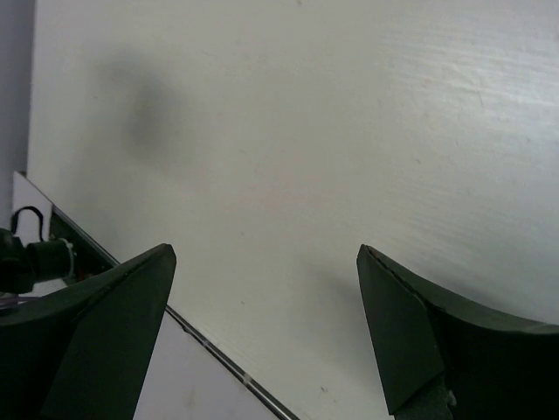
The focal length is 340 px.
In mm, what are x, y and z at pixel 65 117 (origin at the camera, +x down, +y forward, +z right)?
(-161, 558, -353)

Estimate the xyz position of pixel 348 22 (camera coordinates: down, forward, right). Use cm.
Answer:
(-14.3, 25.2, 5.1)

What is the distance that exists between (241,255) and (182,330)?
134 millimetres

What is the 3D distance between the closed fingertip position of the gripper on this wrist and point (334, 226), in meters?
0.132

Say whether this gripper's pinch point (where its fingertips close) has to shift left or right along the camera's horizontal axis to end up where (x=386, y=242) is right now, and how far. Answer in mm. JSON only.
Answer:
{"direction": "right", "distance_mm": 83}

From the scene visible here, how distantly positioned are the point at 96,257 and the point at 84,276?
0.052 meters

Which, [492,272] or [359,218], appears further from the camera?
[359,218]

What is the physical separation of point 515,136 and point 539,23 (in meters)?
0.061

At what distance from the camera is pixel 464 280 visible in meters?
0.217

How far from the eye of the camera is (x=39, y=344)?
0.219ft

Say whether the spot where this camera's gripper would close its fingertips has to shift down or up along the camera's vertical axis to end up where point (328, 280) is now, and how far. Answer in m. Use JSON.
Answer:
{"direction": "down", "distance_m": 0.036}

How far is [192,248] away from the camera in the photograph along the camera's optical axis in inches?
14.98

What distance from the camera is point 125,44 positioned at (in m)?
0.436

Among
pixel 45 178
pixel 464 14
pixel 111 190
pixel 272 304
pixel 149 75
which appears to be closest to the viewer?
pixel 464 14

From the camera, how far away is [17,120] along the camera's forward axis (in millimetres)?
674

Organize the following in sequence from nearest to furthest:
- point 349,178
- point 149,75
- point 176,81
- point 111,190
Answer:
point 349,178
point 176,81
point 149,75
point 111,190

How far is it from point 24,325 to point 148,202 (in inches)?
15.01

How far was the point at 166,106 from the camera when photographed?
0.391 meters

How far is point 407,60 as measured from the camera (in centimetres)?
22.9

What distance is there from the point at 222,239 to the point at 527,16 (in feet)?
0.946

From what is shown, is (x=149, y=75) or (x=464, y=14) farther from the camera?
(x=149, y=75)

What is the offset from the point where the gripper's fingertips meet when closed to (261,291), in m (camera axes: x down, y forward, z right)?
(0.055, 0.173, -0.011)

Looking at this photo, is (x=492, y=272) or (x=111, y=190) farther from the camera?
(x=111, y=190)

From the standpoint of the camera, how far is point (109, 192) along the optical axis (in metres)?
0.484

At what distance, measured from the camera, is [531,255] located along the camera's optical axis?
0.640 feet

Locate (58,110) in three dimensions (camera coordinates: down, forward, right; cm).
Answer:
(-17.7, 57.3, -37.4)

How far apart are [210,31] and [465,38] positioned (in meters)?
0.239
